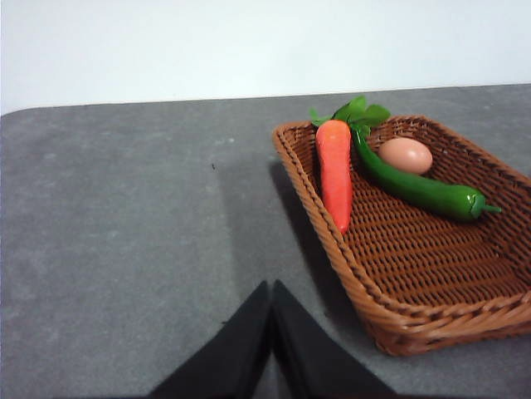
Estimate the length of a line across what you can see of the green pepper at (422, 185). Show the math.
Physical span ≈ 14.5 cm
Edge pixels: (357, 149), (478, 216)
Span in the image = √((478 - 357)² + (216 - 149)²) = 138 px
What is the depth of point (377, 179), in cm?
40.6
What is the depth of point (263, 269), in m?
0.324
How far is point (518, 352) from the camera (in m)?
0.253
